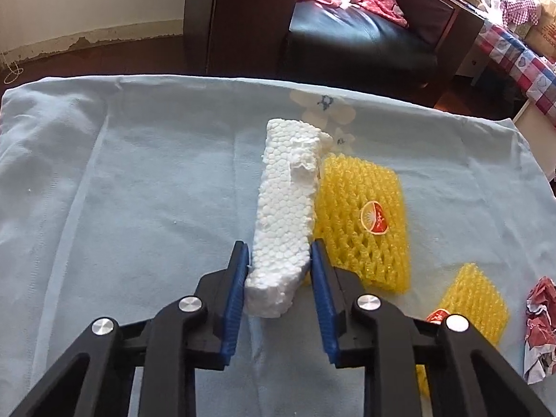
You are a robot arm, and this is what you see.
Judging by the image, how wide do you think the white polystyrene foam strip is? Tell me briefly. About 0.025m.
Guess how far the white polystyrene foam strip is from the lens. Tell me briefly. 0.127m.
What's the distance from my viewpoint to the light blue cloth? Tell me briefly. That's 0.141m.
